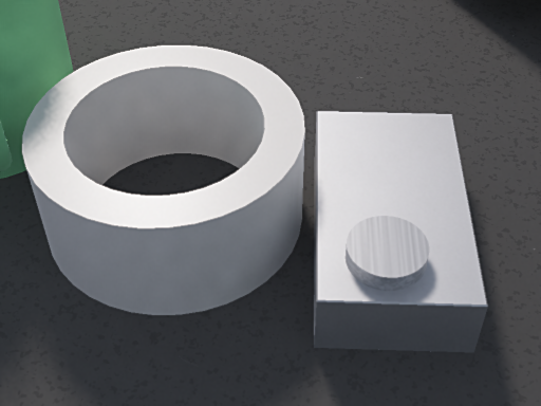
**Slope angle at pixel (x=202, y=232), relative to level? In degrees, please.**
90°

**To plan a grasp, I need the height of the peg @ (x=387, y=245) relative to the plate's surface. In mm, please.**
7 mm

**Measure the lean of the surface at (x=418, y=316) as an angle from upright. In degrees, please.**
0°

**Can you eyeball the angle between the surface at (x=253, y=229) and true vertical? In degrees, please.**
0°

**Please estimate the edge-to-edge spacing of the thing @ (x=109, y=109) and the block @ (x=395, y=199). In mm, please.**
5 mm

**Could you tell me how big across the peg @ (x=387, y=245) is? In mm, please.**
29 mm

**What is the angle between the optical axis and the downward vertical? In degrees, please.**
45°

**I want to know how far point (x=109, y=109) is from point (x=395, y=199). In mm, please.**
123 mm

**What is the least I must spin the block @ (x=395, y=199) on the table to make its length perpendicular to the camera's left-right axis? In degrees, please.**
3°

